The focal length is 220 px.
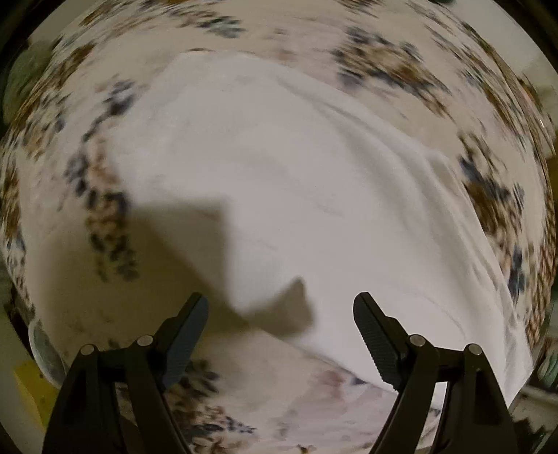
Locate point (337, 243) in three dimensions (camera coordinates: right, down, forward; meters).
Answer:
(0.048, 0.014, 0.180)

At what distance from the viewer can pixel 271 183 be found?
0.186m

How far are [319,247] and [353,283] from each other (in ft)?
0.137

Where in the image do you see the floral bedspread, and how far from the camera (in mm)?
(405, 71), 231 mm

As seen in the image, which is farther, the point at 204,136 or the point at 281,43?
the point at 281,43

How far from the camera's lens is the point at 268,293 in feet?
0.566

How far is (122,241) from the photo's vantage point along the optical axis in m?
0.173

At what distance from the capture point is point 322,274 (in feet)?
0.576

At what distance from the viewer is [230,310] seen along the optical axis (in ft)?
0.567

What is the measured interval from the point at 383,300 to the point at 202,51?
0.344 metres

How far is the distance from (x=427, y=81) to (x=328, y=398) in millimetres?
439

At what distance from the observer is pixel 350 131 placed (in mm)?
201

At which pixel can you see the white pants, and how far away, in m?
[295,191], 0.186 m

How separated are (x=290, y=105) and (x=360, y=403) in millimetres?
313

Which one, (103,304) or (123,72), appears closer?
(103,304)

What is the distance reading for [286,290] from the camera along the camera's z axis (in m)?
0.173

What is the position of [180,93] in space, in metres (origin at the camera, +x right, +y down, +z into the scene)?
(-0.106, -0.145, 0.193)

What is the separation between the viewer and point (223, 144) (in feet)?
0.620
